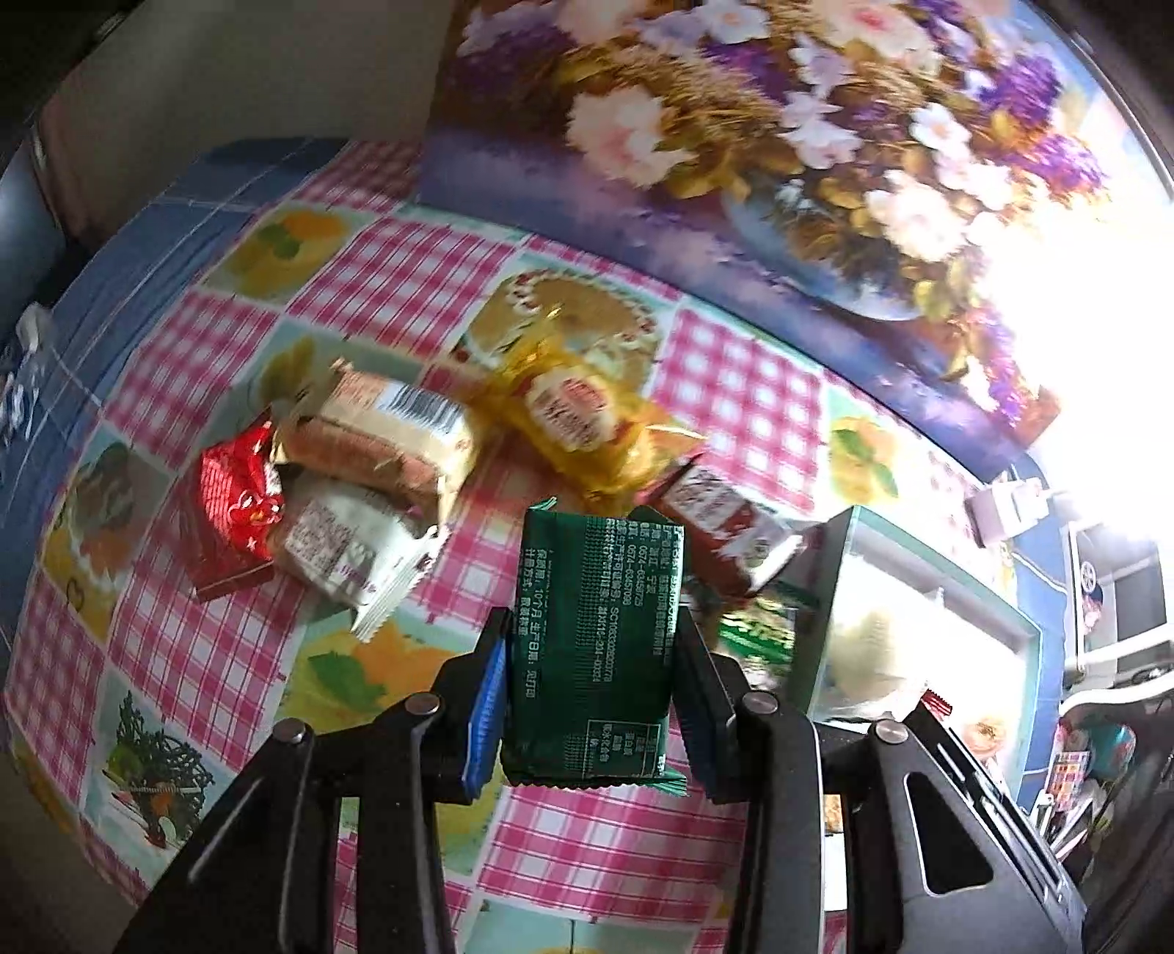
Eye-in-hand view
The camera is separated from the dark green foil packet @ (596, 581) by 10.5 cm.
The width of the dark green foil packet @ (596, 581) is 3.8 cm.
